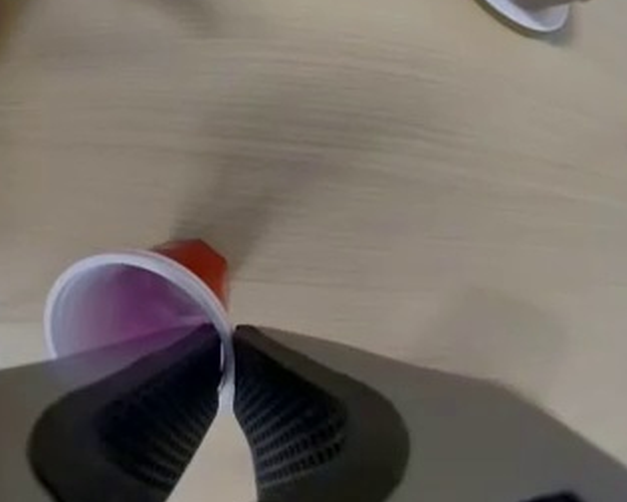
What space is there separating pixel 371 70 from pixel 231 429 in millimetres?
269

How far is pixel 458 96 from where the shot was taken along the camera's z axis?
0.650 ft

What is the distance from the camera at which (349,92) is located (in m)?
0.182

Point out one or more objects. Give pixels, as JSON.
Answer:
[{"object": "red cup", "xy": [130, 311]}]

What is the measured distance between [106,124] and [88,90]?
0.101 feet

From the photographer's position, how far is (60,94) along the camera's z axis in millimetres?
140

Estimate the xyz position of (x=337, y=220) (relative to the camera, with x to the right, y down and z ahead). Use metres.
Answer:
(0.015, -0.019, 0.194)

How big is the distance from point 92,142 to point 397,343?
0.821 feet

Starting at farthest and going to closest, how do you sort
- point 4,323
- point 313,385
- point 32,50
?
point 4,323 > point 32,50 > point 313,385

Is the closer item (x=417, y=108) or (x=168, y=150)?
(x=168, y=150)

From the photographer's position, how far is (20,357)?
0.168m

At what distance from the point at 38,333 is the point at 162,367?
188 mm

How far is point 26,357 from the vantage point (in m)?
0.169

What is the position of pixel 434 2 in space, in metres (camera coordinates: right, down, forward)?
(0.106, -0.180, 0.184)

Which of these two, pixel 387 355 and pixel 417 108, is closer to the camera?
pixel 417 108

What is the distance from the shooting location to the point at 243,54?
0.536 feet

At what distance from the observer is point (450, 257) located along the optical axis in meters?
0.215

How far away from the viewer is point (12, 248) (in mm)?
153
